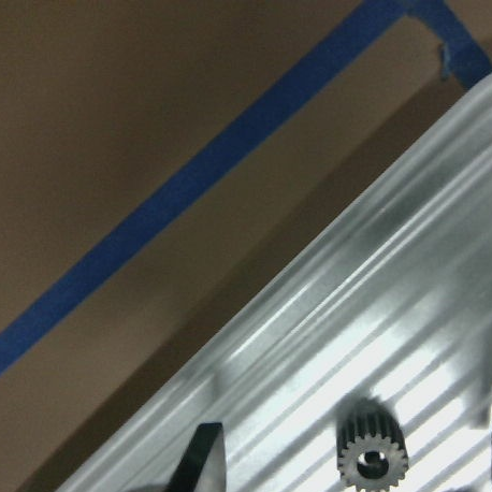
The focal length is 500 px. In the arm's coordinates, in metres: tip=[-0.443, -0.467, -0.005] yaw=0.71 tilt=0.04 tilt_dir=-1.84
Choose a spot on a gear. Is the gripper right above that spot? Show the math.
Gear: pixel (373, 456)
Spot straight below the gripper: (355, 437)
Offset right in the image ~ 0.005 m
Offset up in the image ~ -0.004 m
Image right, in the arm's axes = (cos(yaw), sin(yaw)) = (cos(0.71), sin(0.71)) = (0.758, 0.652)
Image up, in the arm's axes = (-sin(yaw), cos(yaw)) = (-0.652, 0.758)
Move = offset right * image right + offset up * image up = 0.005 * (0.758, 0.652) + (-0.004) * (-0.652, 0.758) = (0.006, 0.000) m
New position = tip + move = (-0.443, -0.467) + (0.006, 0.000) = (-0.437, -0.467) m
Distance to move = sqrt(0.006**2 + 0.000**2) = 0.006 m
Lined up (within 0.02 m)? 0.006 < 0.02, so yes
